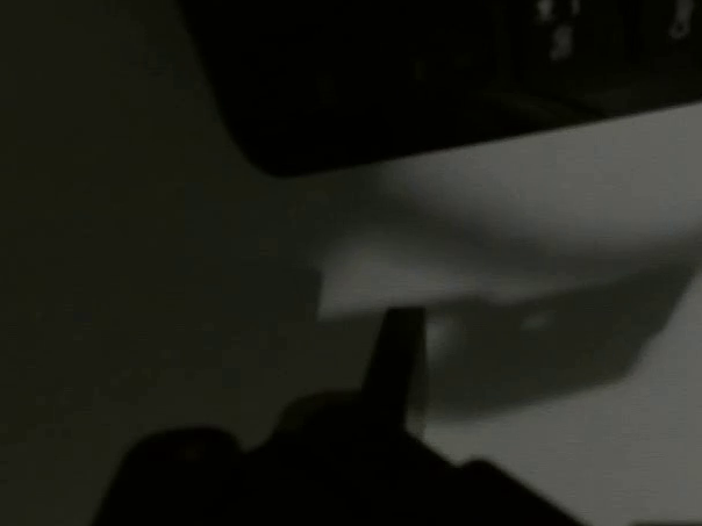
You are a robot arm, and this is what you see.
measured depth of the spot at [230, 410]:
23 cm
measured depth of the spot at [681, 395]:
23 cm
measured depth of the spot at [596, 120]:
15 cm
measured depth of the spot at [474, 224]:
18 cm
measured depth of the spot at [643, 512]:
28 cm
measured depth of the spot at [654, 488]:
27 cm
